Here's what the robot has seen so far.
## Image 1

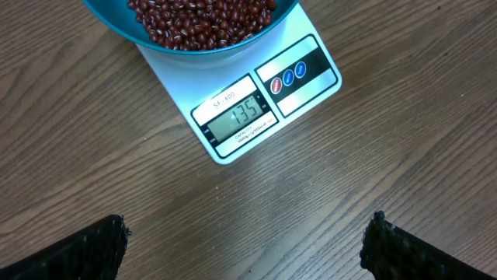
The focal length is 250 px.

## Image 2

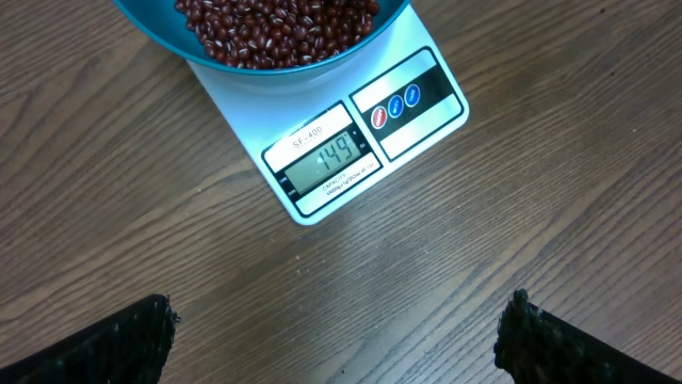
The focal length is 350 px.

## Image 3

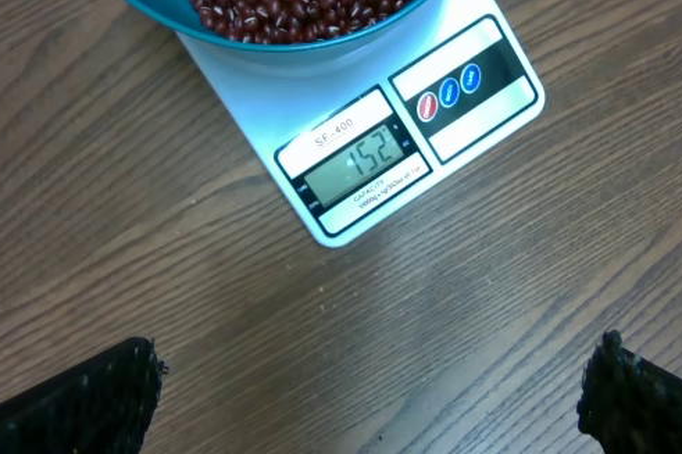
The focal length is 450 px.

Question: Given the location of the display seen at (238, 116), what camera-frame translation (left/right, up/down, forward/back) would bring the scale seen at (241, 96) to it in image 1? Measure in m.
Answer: Left 0.002m, down 0.019m, forward 0.004m

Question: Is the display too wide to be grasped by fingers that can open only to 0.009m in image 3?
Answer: Yep

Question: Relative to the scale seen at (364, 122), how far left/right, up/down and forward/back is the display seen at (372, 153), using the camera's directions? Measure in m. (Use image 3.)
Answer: Right 0.004m, down 0.016m, forward 0.004m

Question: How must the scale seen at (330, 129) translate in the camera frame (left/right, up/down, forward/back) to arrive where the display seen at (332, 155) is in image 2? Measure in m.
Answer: Right 0.001m, down 0.018m, forward 0.004m

